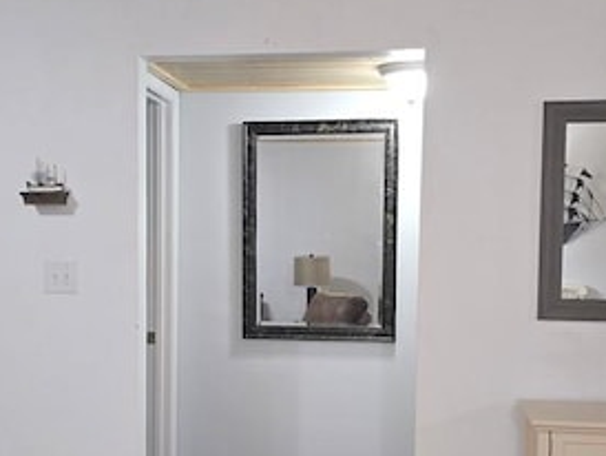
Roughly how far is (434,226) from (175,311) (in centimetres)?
163

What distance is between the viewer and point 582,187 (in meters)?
3.15

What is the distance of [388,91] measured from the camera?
14.2ft

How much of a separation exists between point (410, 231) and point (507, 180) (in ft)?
3.76

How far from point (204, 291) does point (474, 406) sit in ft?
5.52

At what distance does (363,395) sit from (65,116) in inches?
77.4

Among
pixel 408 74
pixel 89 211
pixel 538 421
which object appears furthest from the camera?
pixel 408 74

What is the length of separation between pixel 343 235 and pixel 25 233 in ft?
5.20

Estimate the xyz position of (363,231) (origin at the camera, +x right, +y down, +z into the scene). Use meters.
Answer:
(0.28, 0.02, 4.30)

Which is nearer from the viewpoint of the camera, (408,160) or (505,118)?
(505,118)

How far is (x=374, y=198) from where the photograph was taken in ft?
14.1

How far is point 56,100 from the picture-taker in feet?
10.8

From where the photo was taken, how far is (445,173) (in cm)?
320

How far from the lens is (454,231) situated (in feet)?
10.5

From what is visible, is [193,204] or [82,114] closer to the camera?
[82,114]

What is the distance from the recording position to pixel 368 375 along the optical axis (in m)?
4.31

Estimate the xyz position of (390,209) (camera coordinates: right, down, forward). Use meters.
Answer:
(0.40, -0.08, 4.27)

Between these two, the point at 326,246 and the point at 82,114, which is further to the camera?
the point at 326,246

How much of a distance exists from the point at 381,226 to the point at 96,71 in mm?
1606

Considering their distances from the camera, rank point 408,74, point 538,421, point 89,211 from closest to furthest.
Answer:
point 538,421
point 89,211
point 408,74

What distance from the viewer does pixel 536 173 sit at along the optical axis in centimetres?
317

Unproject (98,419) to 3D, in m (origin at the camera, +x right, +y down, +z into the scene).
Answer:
(-0.77, 0.72, 3.29)

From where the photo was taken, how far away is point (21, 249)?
10.9 ft
